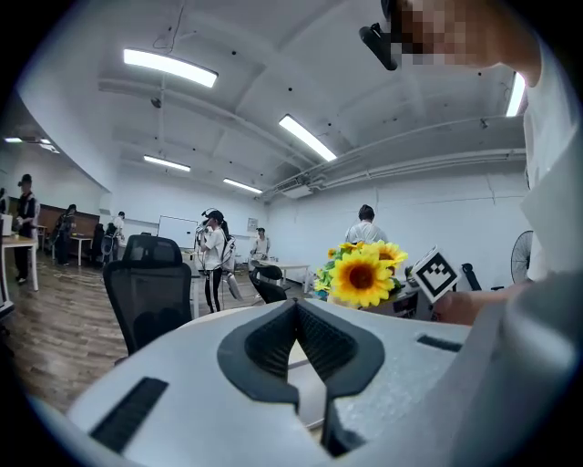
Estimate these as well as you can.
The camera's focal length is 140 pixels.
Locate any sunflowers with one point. (x=363, y=276)
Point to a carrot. There isn't a carrot in this view.
